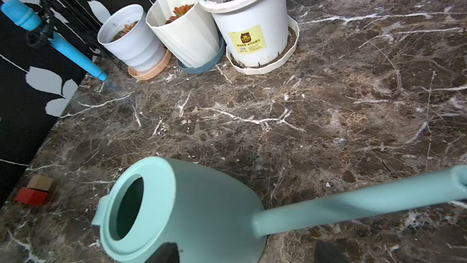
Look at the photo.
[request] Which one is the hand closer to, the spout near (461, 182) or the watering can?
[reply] watering can
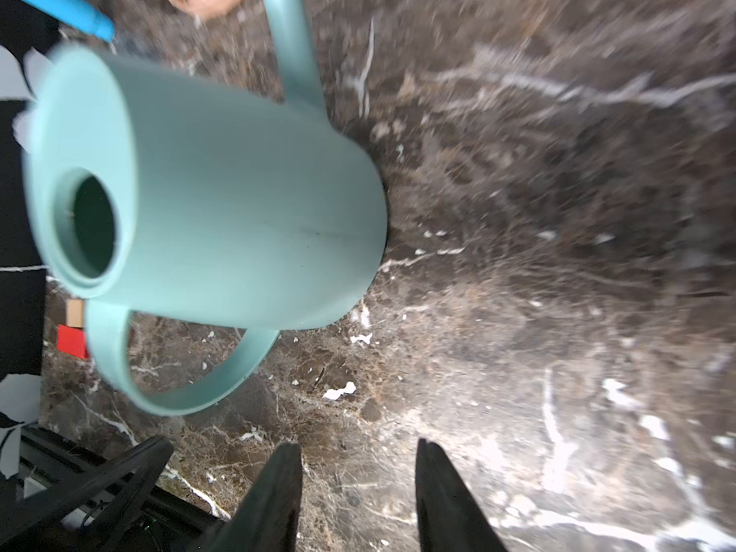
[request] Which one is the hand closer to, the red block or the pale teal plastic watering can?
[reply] pale teal plastic watering can
